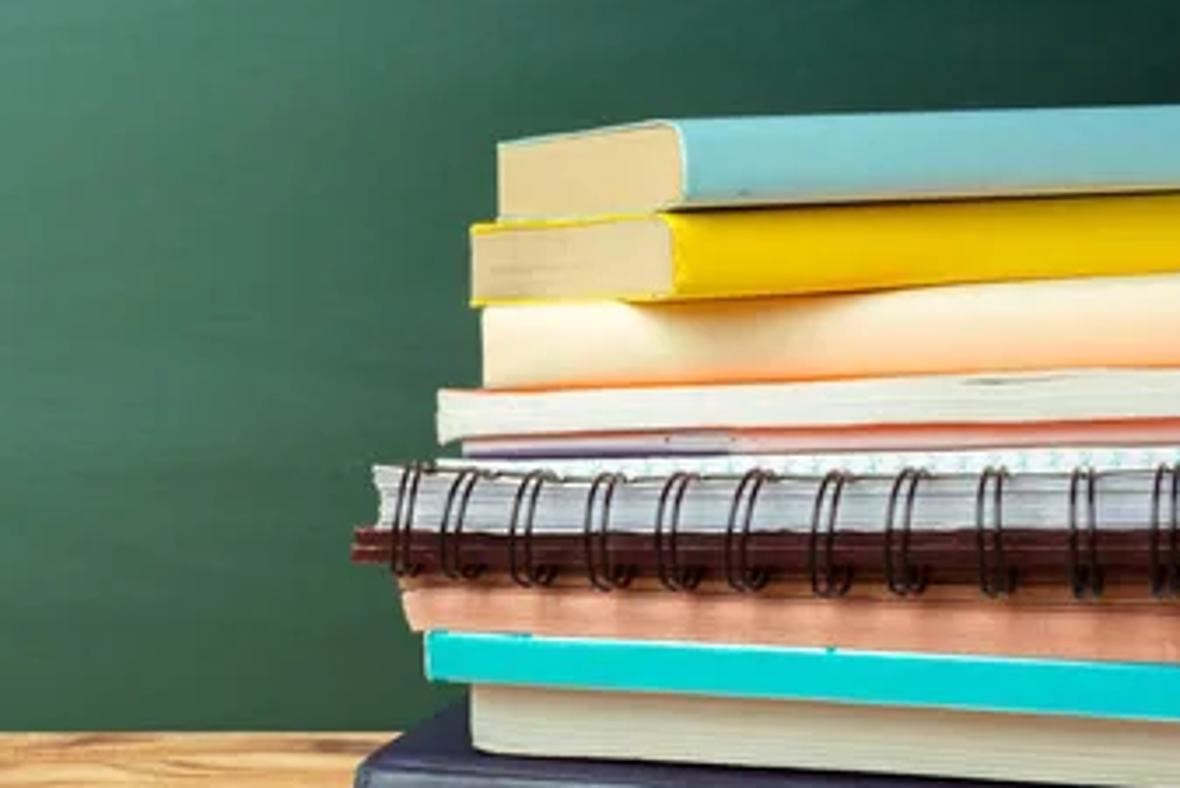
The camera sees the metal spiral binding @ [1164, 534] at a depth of 17.9 inches.
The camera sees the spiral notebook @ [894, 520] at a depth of 18.5 inches.
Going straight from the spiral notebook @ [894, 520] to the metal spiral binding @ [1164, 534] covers 1.5 inches.
